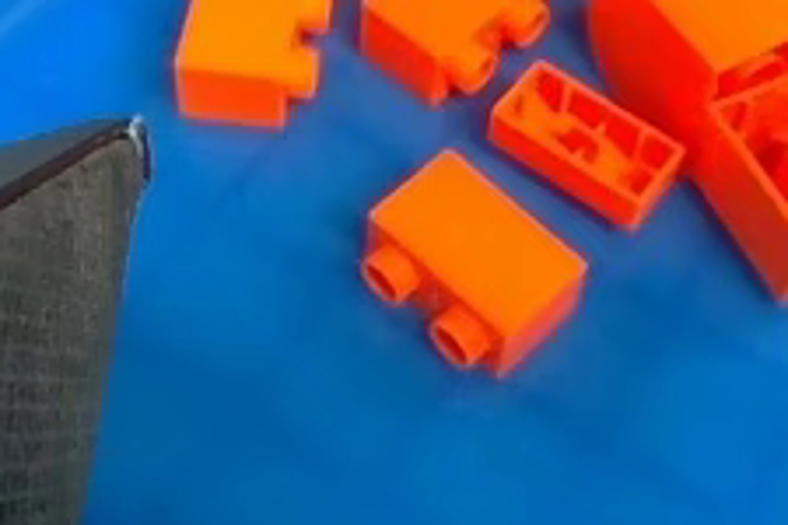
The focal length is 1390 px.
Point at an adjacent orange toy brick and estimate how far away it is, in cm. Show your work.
Location: (460, 250)
Edge pixels: (390, 197), (544, 335)
Size in pixels = sqrt((544 - 390)**2 + (335 - 197)**2) = 207 px
Physical size ~ 3.1 cm
Depth = focal length * physical size / size in pixels = 1390 * 3.1 / 207 = 20.8 cm
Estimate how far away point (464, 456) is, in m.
0.203
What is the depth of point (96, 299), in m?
0.091
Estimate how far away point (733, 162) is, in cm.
22.1
